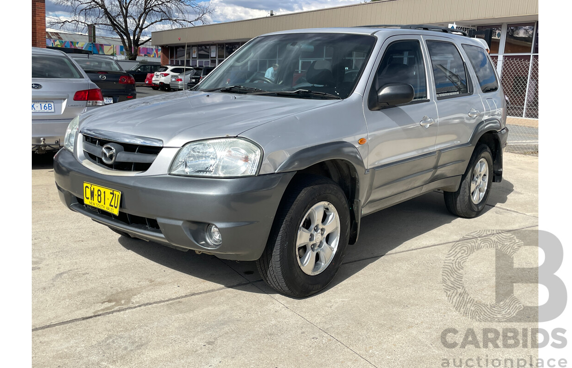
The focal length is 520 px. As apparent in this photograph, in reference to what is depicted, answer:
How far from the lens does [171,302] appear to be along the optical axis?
3310mm

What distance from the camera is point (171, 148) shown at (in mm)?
3039

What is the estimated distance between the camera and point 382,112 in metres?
3.91

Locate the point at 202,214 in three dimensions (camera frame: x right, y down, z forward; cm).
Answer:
(-47, 17, 291)

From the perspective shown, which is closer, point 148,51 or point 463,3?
point 463,3

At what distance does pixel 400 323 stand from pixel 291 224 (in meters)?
0.90

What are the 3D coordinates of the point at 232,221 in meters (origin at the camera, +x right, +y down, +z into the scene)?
(-0.30, 0.21, 2.92)

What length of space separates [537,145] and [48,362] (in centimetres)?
1134

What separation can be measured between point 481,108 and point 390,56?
1565 millimetres

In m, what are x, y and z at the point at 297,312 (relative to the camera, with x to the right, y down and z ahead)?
(0.07, 0.81, 3.27)

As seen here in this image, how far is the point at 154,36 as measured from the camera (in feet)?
153

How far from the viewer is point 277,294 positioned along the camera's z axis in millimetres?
3540

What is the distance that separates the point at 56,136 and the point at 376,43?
4.34 m

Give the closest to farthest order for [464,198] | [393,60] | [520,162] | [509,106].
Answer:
1. [393,60]
2. [464,198]
3. [520,162]
4. [509,106]

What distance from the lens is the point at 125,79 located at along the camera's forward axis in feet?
31.4

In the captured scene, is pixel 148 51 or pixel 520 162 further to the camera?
pixel 148 51

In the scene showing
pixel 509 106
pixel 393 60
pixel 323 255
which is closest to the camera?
pixel 323 255

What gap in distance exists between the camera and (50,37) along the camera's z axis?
65.4m

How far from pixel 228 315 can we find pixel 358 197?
50.5 inches

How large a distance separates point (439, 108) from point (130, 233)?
284 centimetres

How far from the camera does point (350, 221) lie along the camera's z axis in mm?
3859

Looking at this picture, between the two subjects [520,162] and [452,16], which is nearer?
[520,162]

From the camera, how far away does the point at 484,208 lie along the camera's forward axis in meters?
6.11
